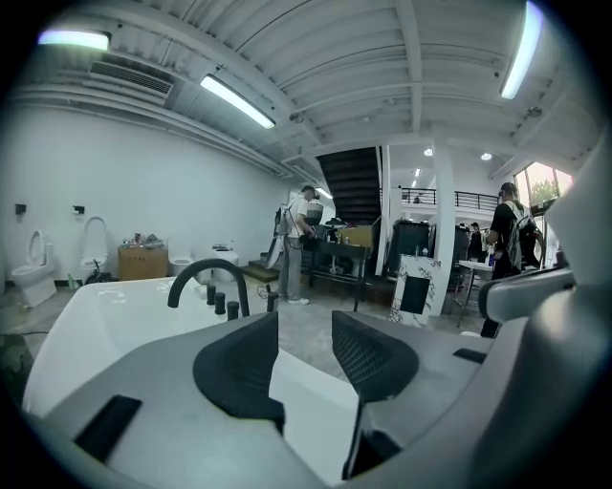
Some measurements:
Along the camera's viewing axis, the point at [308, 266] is 3379mm out.
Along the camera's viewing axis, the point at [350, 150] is 3482mm out.
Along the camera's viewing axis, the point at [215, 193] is 3201mm out.
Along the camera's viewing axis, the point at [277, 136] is 3145mm out.
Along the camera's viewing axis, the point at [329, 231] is 3322mm out.
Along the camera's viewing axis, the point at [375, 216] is 4903mm out.
